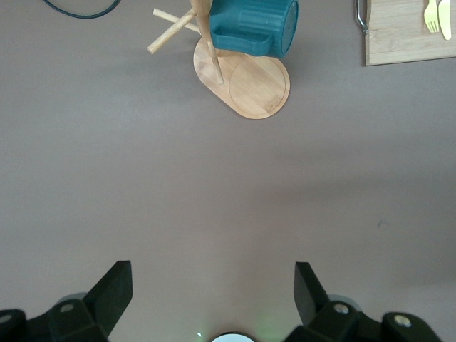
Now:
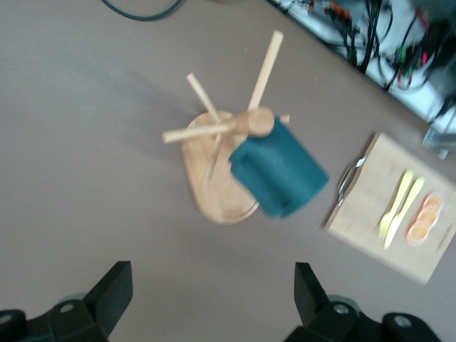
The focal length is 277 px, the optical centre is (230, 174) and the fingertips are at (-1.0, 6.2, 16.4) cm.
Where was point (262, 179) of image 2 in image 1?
[240, 35]
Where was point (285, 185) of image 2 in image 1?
[258, 27]
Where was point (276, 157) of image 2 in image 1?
[239, 11]
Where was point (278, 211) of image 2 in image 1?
[263, 48]
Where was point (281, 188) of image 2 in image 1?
[257, 32]
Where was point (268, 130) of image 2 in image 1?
out of view
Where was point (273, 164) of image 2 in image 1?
[240, 18]
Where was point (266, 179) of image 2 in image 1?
[243, 33]
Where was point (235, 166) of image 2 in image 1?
[214, 40]
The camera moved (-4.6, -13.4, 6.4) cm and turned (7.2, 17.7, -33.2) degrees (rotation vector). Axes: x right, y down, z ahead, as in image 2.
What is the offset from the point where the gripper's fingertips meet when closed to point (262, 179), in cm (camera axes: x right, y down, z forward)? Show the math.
Match in image 1: (240, 35)
Lens distortion: small
Corrected for the turn = (240, 35) rotated by (-7.2, -17.7, 33.2) degrees = (221, 78)
Parallax in y = 78 - 179 = -101 px
Pixels from centre = 78 - 174 = -96 px
Depth = (focal length * move down - pixels from centre * move ahead) / parallax = (277 * (-13.4) - (-96) * 6.4) / (-101) = (-3711.8 - (-614.4)) / (-101) = -3097.4 / (-101) = 30.7 cm
Right of the camera = (x - centre x) * depth / focal length = (262 - 230) * 30.7 / 277 = 3.5 cm
Down from the camera = (y - centre y) * depth / focal length = (179 - 174) * 30.7 / 277 = 0.6 cm
Offset = (right, down, depth) - fingertips = (3.5, 0.6, 30.7) - (-1.0, 6.2, 16.4) = (4.5, -5.6, 14.3) cm
Between the fingers? no
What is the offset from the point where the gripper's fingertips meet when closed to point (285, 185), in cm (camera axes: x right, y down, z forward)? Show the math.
Match in image 1: (258, 27)
Lens distortion: small
Corrected for the turn = (258, 27) rotated by (-7.2, -17.7, 33.2) degrees = (239, 83)
Parallax in y = 83 - 185 = -102 px
Pixels from centre = 83 - 174 = -91 px
Depth = (focal length * move down - pixels from centre * move ahead) / parallax = (277 * (-13.4) - (-91) * 6.4) / (-102) = (-3711.8 - (-582.4)) / (-102) = -3129.4 / (-102) = 30.7 cm
Right of the camera = (x - centre x) * depth / focal length = (285 - 230) * 30.7 / 277 = 6.1 cm
Down from the camera = (y - centre y) * depth / focal length = (185 - 174) * 30.7 / 277 = 1.2 cm
Offset = (right, down, depth) - fingertips = (6.1, 1.2, 30.7) - (-1.0, 6.2, 16.4) = (7.1, -5.0, 14.3) cm
Between the fingers? no
